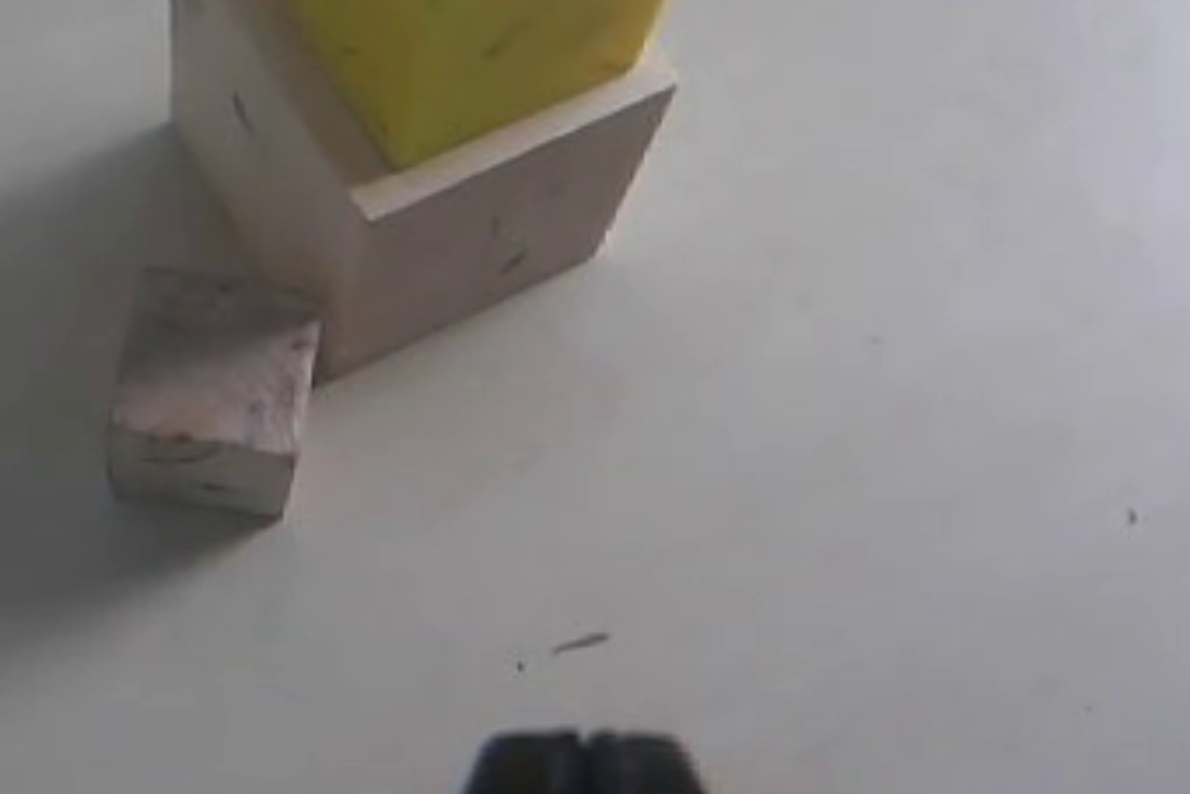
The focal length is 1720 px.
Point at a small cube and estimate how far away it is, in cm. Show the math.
Location: (218, 358)
Edge pixels: (191, 506), (234, 280)
Span in the image = sqrt((234 - 191)^2 + (506 - 280)^2) = 230 px
Actual span: about 5.2 cm
Depth = focal length * actual span / span in the image = 1720 * 5.2 / 230 = 38.9 cm
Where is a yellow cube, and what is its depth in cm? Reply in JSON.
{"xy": [453, 12], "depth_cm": 30.0}
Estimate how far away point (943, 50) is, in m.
0.49
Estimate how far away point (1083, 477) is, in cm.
44.2
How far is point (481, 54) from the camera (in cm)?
31.9
